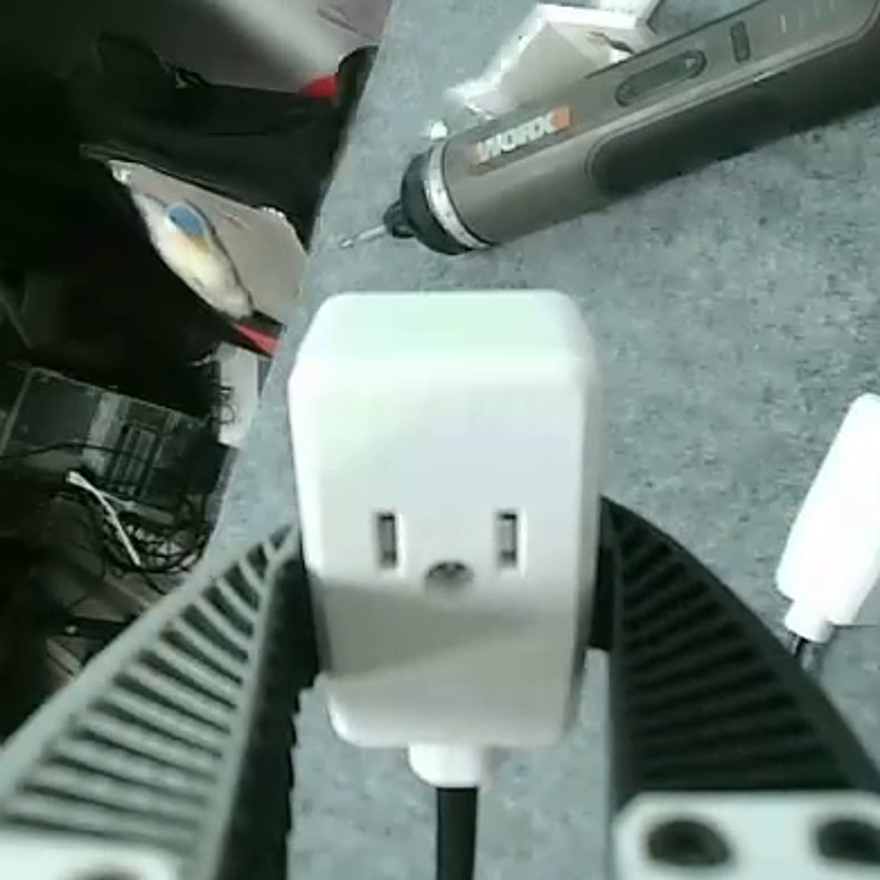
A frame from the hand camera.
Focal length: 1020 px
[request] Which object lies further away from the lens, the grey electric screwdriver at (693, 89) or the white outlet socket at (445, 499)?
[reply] the grey electric screwdriver
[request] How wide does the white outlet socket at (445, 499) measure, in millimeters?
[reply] ~31 mm
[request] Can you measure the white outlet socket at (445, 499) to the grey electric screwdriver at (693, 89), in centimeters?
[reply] ~20.0 cm
